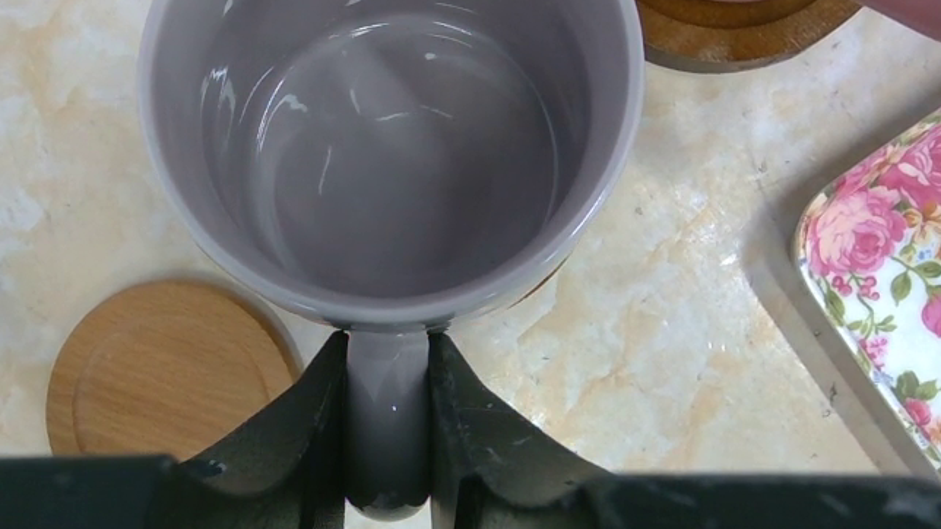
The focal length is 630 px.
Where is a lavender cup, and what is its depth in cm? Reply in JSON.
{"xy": [389, 107], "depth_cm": 16.1}
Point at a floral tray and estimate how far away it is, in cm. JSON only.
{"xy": [913, 238], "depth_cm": 19.8}
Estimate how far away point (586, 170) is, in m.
0.123
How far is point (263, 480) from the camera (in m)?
0.068
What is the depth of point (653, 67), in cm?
20.7
